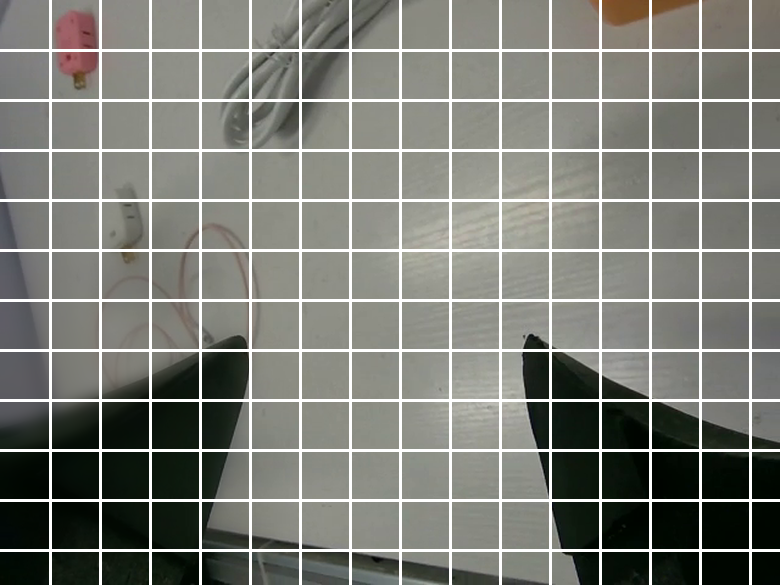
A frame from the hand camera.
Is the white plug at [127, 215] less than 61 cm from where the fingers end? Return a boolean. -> True
